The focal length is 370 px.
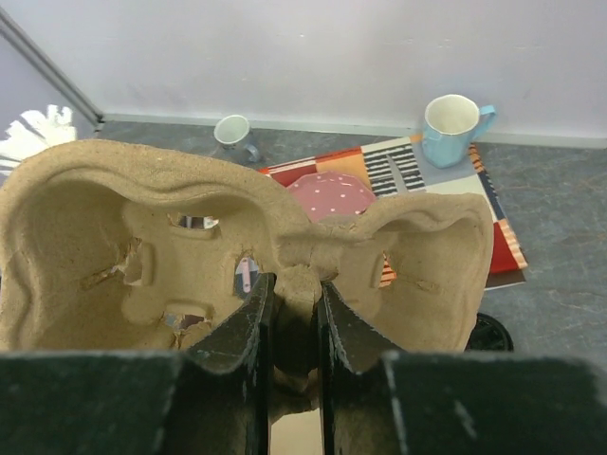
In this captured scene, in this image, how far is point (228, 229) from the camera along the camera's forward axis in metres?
0.147

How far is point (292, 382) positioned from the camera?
0.124m

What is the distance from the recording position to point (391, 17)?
551 mm

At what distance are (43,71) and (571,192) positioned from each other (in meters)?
1.087

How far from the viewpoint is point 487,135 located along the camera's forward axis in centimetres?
68.9

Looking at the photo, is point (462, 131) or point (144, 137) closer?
point (462, 131)

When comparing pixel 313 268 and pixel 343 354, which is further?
pixel 313 268

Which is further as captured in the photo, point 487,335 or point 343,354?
point 487,335

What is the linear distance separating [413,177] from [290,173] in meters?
0.231

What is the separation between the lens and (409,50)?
593mm

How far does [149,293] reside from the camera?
0.156 meters

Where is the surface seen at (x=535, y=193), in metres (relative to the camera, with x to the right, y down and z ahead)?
(0.393, -0.058, 0.619)

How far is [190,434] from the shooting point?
0.120ft

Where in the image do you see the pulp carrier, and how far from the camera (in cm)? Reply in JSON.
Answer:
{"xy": [143, 238], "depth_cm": 15.0}

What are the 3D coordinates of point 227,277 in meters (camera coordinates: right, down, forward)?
(-0.031, 0.020, 0.155)

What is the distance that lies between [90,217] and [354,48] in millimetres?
589

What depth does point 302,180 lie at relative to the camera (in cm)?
70.1

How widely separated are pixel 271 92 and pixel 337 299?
2.335ft
